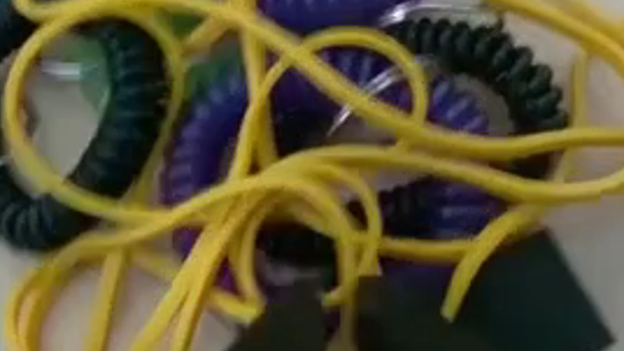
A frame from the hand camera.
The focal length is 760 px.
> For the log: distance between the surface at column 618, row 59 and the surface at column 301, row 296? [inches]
approx. 2.7 inches
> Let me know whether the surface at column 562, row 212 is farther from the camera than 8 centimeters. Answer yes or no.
yes
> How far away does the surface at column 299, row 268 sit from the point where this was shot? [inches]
approx. 4.7 inches
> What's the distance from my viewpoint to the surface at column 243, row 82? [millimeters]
approx. 120 millimeters
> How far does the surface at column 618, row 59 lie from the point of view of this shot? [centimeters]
approx. 12.8 centimeters
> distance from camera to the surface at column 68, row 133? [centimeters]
approx. 14.3 centimeters
